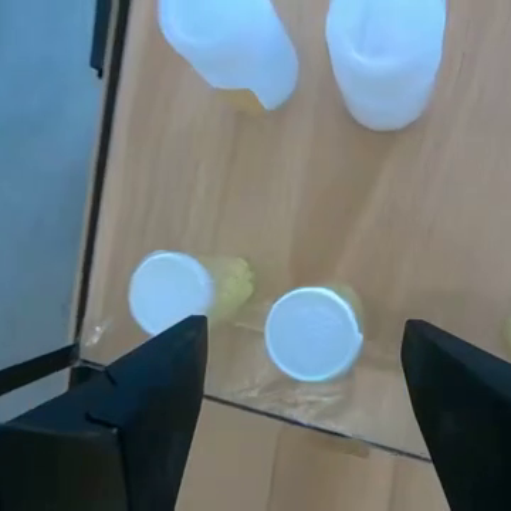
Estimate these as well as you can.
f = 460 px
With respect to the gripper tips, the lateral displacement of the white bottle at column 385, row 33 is 2.2 cm to the right.
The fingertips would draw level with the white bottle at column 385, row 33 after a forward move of 3.8 cm.
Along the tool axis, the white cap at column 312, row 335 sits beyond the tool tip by 1.8 cm.
